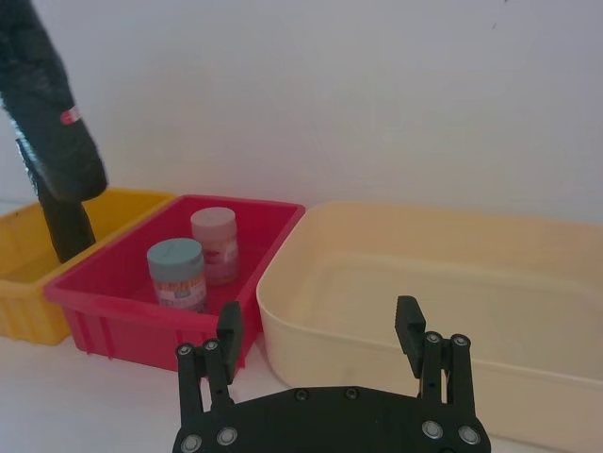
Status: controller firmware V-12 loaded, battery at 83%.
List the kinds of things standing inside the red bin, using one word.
Jars
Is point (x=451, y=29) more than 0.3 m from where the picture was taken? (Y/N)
Y
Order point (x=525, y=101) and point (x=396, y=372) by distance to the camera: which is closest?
Point (x=396, y=372)
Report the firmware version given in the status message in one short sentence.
The firmware version is V-12.
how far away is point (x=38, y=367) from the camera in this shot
0.33 m
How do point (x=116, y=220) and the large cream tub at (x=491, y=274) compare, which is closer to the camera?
The large cream tub at (x=491, y=274)
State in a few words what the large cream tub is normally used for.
Holding or storing items
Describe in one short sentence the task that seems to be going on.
Robot grippers seem to be sorting or moving small jars between bins.
